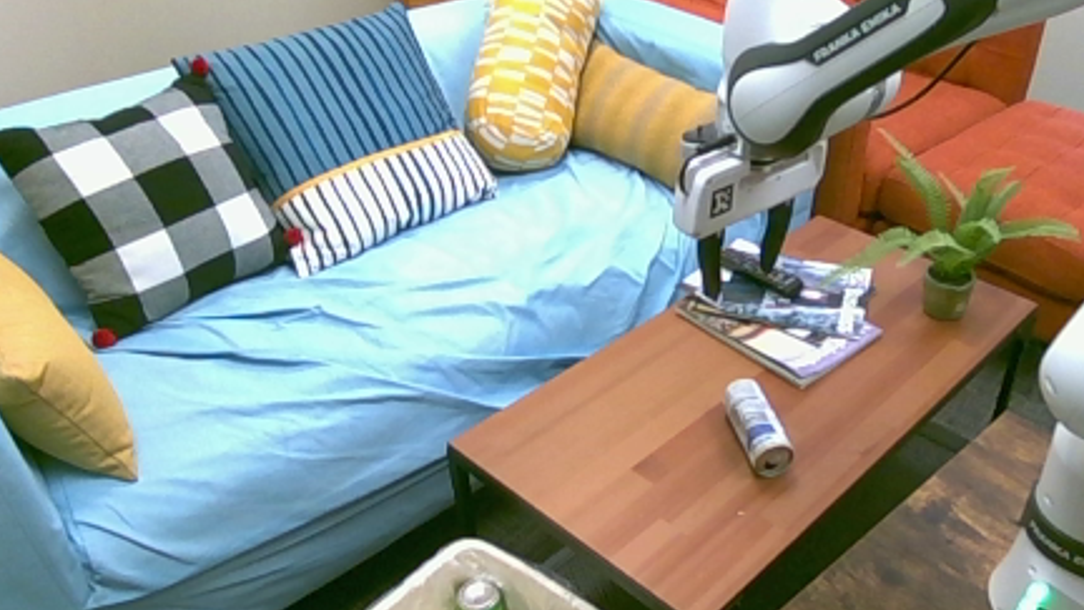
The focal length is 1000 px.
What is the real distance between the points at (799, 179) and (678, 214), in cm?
15.9
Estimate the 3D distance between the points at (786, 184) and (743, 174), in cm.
7.7
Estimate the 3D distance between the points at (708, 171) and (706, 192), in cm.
2.0
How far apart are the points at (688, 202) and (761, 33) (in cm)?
17.4
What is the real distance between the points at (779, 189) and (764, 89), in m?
0.24
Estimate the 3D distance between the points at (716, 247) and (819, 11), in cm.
26.3
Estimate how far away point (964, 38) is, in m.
0.74
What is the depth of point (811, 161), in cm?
107.7
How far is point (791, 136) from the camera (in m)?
0.83
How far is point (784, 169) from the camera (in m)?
1.05
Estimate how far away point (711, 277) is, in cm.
107.6
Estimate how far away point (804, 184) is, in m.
1.09
